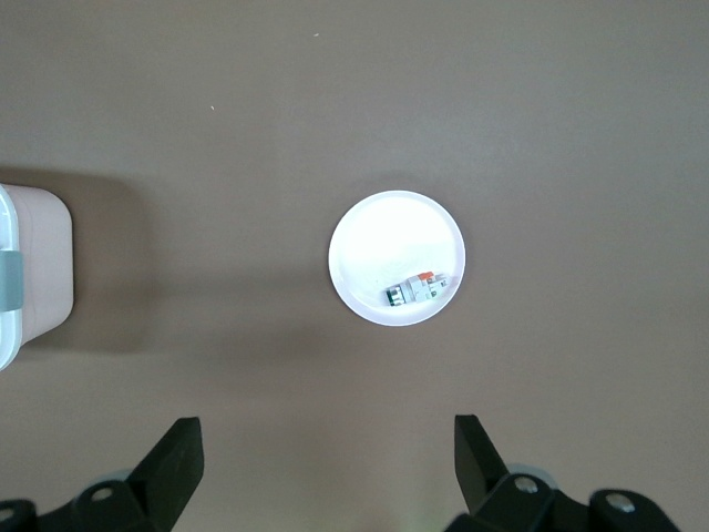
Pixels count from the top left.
### Would the left arm have the shorter reach to the white lidded box @ <33, 272>, if arms stood at the photo's left and right edges?
yes

### Compared with panning left, does panning the camera right carry less or more chance of the white lidded box @ <33, 272> blocking the middle of the view?
less

